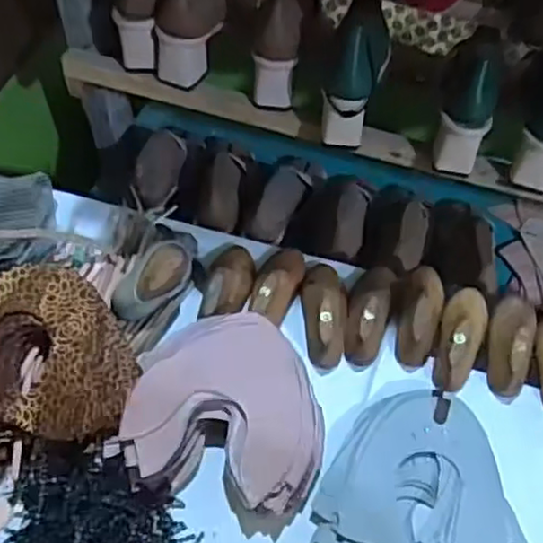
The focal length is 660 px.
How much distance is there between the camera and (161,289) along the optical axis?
0.696 metres

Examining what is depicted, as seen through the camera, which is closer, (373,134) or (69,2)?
(373,134)

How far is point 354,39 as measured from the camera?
69.9 centimetres

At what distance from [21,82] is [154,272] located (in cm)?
60.5

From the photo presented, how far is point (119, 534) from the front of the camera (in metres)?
0.591

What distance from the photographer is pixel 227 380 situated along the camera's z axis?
646 millimetres

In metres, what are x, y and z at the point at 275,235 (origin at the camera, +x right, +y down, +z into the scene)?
(0.008, -0.049, 0.940)

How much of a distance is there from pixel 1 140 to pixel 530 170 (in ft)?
2.713

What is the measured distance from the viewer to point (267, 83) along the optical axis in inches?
31.81

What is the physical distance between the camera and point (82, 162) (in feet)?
4.562

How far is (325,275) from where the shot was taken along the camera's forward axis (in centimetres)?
79.5

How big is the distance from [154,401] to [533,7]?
1.627 feet

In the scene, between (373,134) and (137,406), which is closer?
(137,406)

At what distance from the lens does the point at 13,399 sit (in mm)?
621

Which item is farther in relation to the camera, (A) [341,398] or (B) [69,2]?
(B) [69,2]

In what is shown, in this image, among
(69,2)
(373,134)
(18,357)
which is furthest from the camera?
(69,2)

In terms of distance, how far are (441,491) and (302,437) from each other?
14.8 cm

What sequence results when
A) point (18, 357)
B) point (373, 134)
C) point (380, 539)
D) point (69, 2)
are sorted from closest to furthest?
point (380, 539) → point (18, 357) → point (373, 134) → point (69, 2)

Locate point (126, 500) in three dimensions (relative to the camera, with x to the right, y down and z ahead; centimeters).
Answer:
(-13.7, 21.6, 61.1)

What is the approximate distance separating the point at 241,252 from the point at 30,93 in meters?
0.580

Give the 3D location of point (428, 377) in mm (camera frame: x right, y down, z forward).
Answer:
(176, 118, 715)

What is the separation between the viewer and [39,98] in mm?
1205

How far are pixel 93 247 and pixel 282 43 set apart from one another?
319 millimetres
